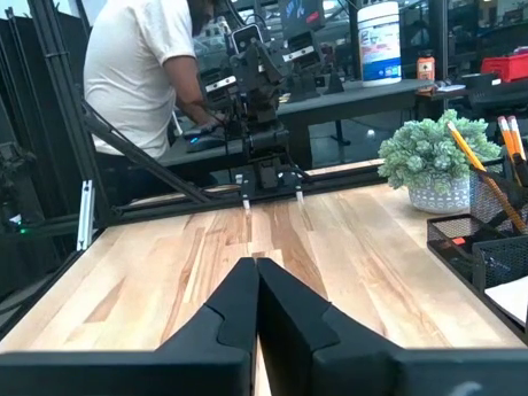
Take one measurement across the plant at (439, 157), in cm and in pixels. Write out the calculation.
Actual size ≈ 9.9 cm
Edge pixels: (413, 121), (454, 178)
Size in pixels = sqrt((454 - 413)^2 + (178 - 121)^2) = 70 px
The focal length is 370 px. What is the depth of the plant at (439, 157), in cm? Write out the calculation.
Distance = focal length * actual size / size in pixels = 370 * 9.9 / 70 = 52.3 cm
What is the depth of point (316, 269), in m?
0.473
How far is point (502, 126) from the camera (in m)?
0.416
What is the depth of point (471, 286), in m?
0.374
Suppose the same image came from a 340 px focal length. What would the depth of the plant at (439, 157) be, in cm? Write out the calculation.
Distance = focal length * actual size / size in pixels = 340 * 9.9 / 70 = 48.1 cm
